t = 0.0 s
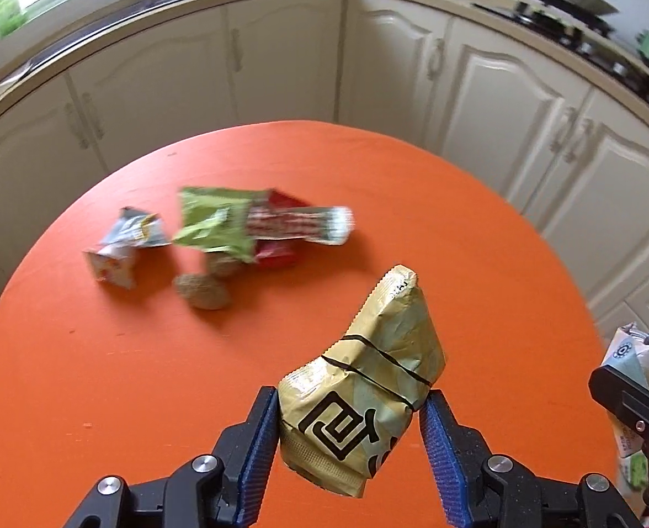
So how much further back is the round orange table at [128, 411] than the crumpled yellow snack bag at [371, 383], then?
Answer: 84 millimetres behind.
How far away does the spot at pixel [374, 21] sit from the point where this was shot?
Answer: Close to 833 millimetres.
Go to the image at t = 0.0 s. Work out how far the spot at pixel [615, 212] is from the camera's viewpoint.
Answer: 604 millimetres.
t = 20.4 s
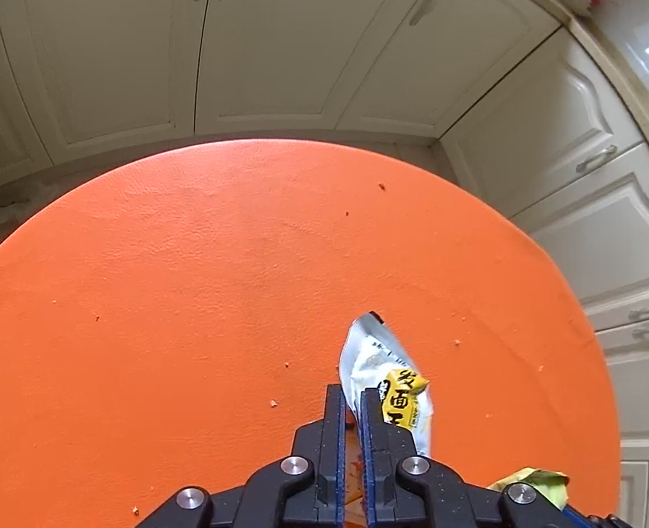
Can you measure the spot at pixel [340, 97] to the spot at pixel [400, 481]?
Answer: They're about 909 millimetres apart.
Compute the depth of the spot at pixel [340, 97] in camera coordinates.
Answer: Its depth is about 832 millimetres.
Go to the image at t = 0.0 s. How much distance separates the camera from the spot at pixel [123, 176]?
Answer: About 319 millimetres.
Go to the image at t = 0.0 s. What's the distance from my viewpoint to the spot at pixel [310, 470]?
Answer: Approximately 96 millimetres.
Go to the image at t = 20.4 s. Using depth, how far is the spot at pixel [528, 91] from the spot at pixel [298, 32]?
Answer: Roughly 614 millimetres in a straight line.
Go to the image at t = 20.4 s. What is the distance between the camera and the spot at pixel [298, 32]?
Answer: Close to 594 millimetres.
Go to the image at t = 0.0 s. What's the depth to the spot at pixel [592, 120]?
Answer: Somewhere near 542 millimetres.
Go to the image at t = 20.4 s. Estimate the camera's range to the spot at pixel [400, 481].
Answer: The camera is 68 millimetres from the spot at pixel [400, 481].
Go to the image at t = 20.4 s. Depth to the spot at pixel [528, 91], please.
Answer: Roughly 732 millimetres from the viewpoint.
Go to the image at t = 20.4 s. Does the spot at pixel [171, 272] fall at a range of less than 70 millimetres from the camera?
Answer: No
